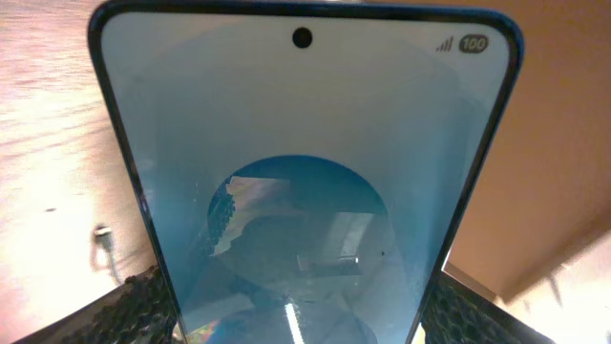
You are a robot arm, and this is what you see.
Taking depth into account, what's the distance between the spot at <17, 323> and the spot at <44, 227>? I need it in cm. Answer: 10.5 centimeters
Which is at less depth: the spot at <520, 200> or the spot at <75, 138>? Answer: the spot at <75, 138>
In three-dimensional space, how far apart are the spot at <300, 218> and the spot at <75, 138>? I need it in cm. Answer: 20.9 centimeters
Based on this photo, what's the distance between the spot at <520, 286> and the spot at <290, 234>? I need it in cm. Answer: 106.7 centimeters
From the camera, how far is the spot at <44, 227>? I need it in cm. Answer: 22.7 centimeters
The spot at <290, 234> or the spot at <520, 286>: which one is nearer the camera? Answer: the spot at <290, 234>
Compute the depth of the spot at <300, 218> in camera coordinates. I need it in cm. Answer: 7.3 centimeters
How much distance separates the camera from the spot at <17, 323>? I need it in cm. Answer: 26.0 centimeters
